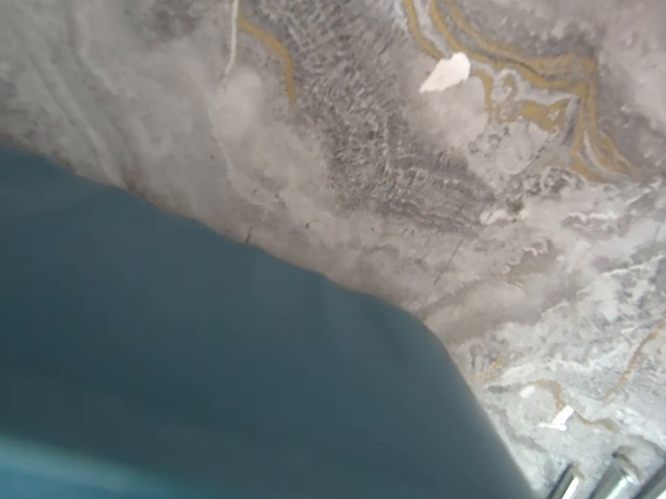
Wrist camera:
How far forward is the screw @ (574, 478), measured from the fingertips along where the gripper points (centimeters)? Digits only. 1.2
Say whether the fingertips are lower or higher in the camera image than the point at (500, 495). higher
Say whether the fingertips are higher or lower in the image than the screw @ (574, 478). higher
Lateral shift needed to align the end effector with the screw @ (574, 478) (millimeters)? right: 77
